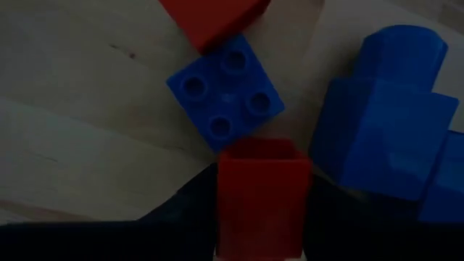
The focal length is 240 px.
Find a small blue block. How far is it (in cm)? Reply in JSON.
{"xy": [379, 135], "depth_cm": 7.6}
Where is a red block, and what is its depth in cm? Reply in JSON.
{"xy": [264, 176], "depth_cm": 7.9}
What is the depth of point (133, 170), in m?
0.104
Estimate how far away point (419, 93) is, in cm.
7.5
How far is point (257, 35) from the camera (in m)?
0.096
